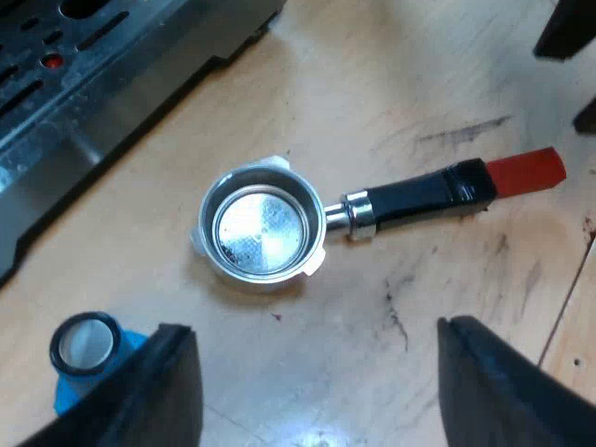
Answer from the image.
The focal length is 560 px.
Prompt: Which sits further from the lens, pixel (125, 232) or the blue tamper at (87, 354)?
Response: pixel (125, 232)

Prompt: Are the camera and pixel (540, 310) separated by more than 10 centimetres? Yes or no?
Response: yes

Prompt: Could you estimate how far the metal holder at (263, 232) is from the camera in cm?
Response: ~28 centimetres

